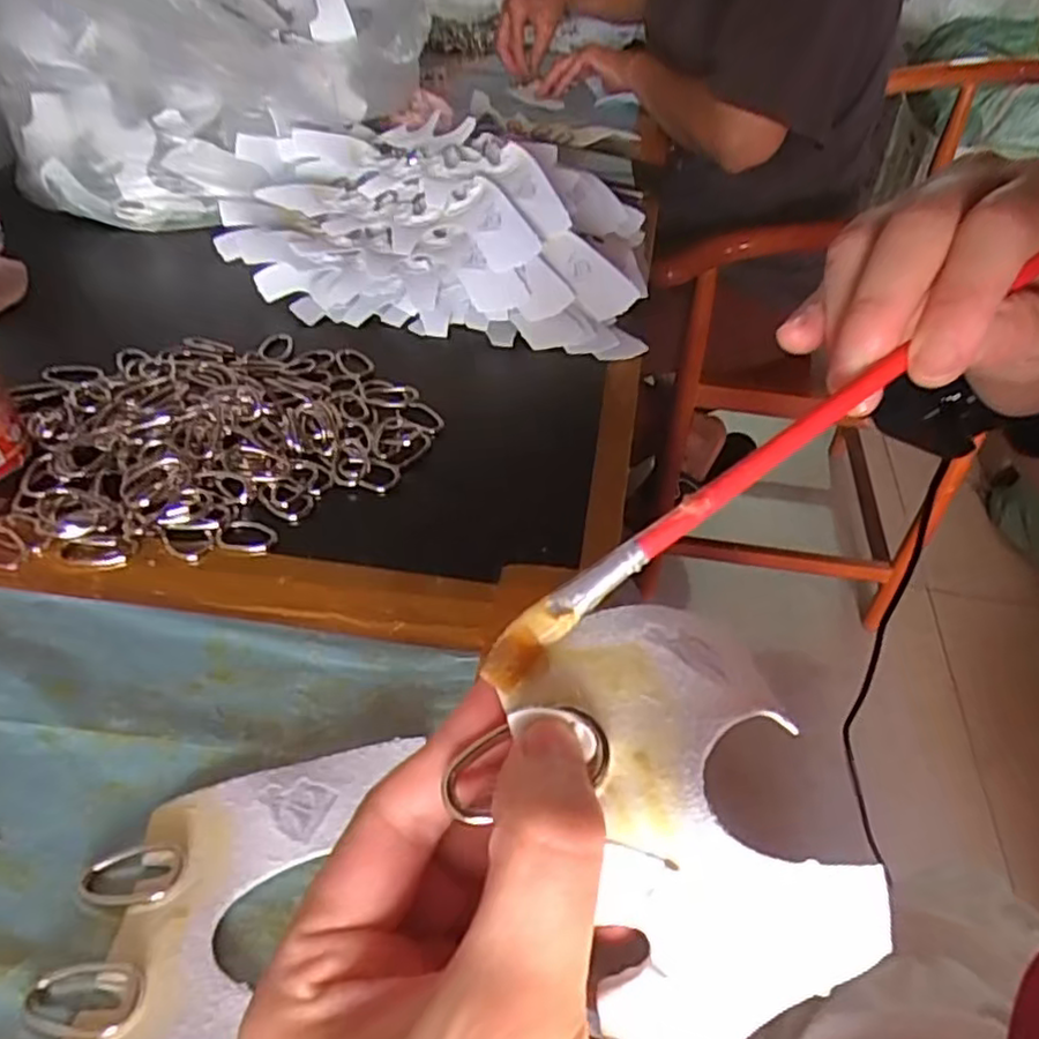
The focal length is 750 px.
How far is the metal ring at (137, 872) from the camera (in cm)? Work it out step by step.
Edges: (78, 884), (182, 869)
True size ≈ 3.6 cm
Apparent size = √((182 − 78)² + (884 − 869)²) = 105 px
Depth = focal length × true size ÷ apparent size = 750 × 3.6 ÷ 105 = 25.7 cm
